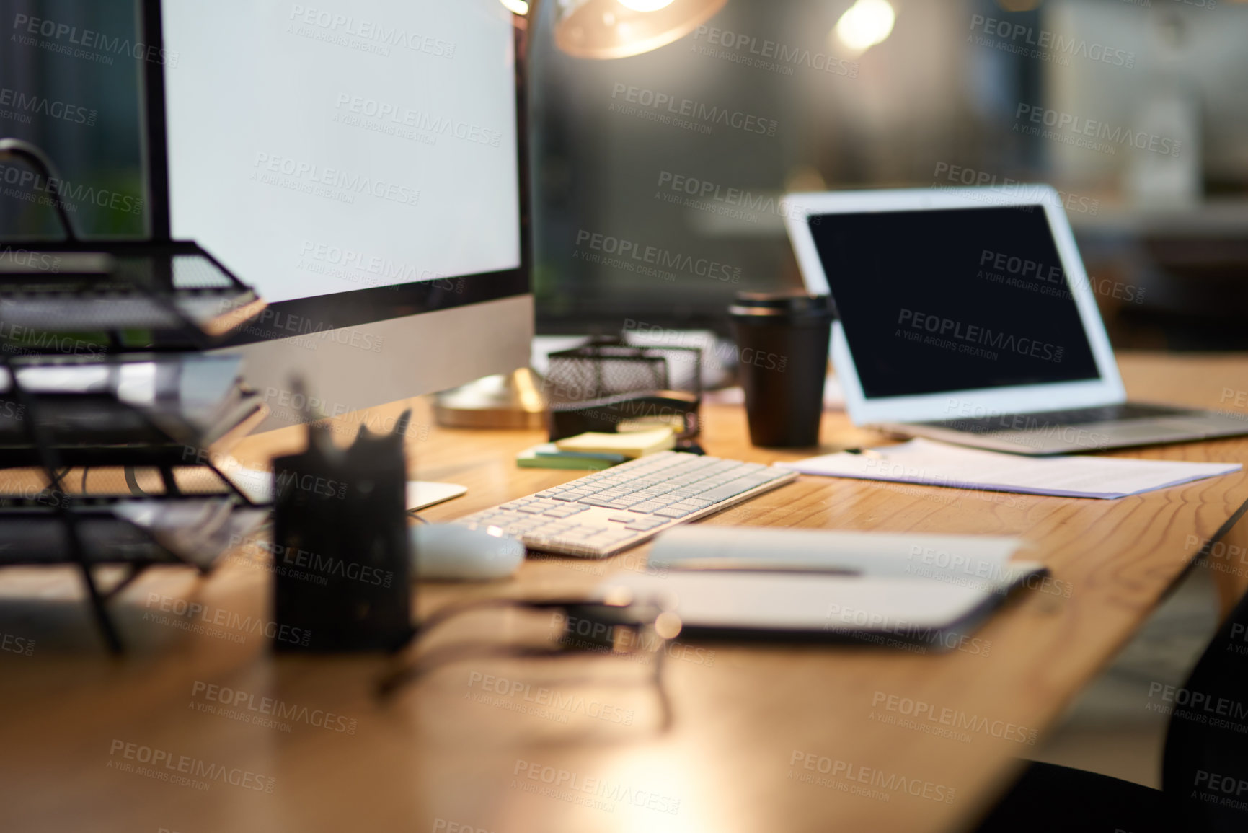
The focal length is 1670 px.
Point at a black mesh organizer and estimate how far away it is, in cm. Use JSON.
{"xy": [623, 389], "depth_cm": 122.8}
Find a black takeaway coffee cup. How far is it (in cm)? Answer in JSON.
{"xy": [783, 363], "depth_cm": 117.9}
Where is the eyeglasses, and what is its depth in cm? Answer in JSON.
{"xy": [573, 636], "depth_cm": 75.3}
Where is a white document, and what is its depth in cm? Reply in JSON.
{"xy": [831, 582], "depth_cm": 78.8}
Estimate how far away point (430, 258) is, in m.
1.111
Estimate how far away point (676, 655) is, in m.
0.741
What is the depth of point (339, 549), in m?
0.735
